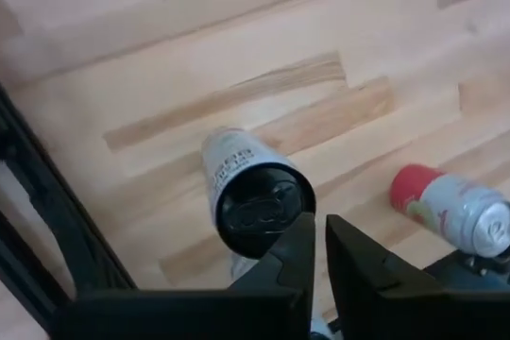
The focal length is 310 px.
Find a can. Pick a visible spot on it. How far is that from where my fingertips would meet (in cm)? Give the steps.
Where the fingertips would meet: pixel (320, 226), depth ≈ 11.0 cm
Can: pixel (465, 211), depth ≈ 27.3 cm
Ahead = object depth - fingertip depth = 27.3 - 11.0 = 16.3 cm
Right of the fingertips ≈ 14.5 cm
Down from the fingertips ≈ 1.5 cm
Straight-line distance = √(ahead² + right² + down²) = √(16.3² + 14.5² + 1.5²) = 21.9 cm
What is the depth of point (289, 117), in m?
0.31
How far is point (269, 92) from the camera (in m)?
0.30
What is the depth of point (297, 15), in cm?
28.6
